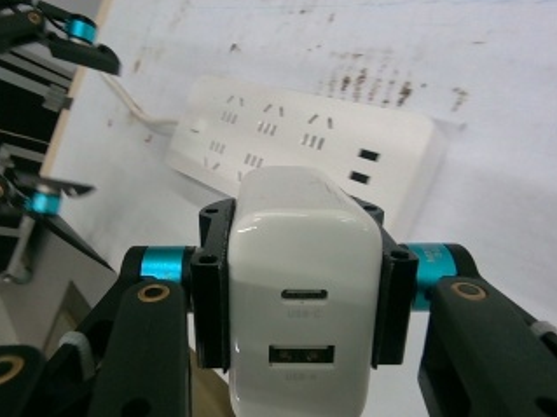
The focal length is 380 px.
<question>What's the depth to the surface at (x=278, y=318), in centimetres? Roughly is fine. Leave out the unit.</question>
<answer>8</answer>
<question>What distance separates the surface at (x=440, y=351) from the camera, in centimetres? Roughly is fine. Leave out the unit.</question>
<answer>7</answer>
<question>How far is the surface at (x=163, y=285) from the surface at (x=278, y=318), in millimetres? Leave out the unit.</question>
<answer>25</answer>
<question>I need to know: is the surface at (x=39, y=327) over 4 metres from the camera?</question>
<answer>no</answer>
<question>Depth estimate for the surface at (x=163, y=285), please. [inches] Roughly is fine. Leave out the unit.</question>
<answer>3</answer>
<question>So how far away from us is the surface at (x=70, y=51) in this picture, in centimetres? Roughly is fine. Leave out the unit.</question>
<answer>20</answer>
